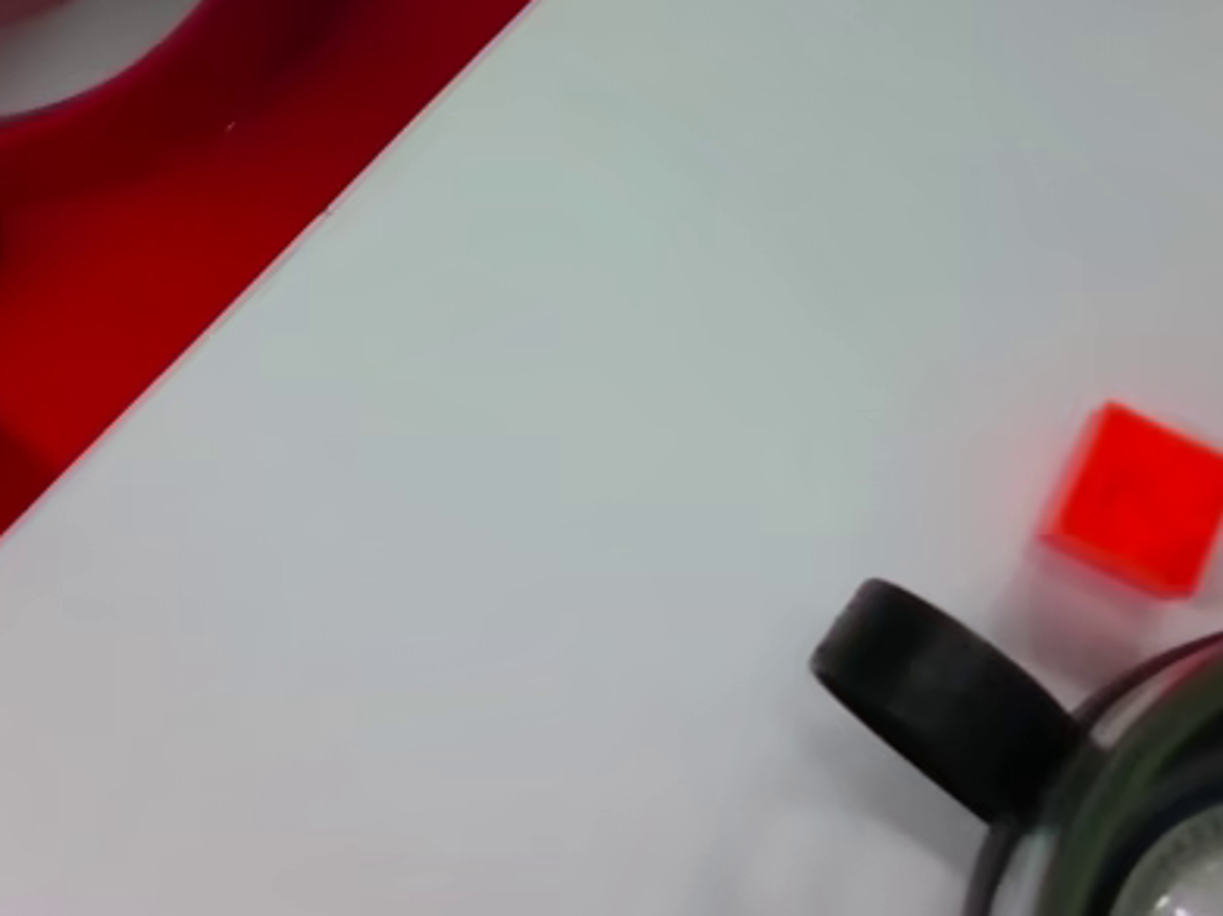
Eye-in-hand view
Confirm or deny: the red block located at [1146, 495] is wider than 0.031 m. Reply YES or NO. -> NO
